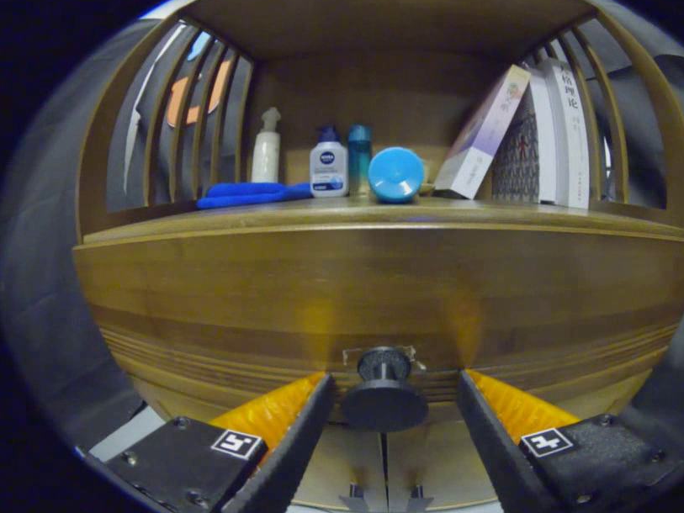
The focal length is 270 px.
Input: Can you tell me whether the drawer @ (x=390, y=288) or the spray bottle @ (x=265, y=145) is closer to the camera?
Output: drawer
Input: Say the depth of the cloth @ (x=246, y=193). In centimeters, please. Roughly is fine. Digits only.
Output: 34
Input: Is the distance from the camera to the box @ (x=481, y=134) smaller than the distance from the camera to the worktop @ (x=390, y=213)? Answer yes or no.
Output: No.
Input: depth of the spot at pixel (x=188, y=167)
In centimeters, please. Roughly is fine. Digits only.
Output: 36
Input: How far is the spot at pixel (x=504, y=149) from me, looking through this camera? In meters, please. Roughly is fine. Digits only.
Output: 0.32
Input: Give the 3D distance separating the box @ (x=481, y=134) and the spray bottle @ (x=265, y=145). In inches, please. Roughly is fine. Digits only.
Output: 13
